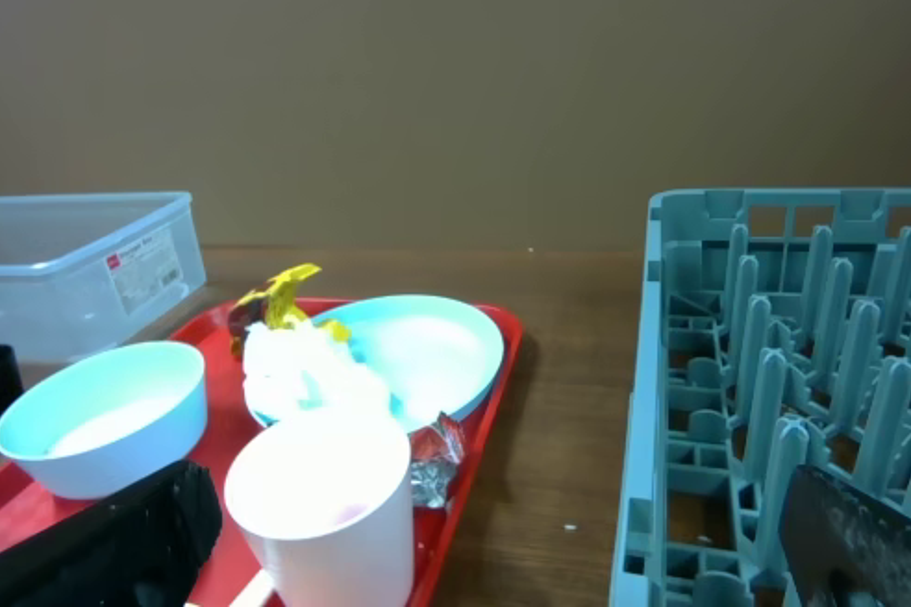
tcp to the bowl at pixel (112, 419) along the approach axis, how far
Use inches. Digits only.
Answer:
10.3
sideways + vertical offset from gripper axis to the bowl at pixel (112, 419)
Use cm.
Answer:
26.9 left, 19.5 down
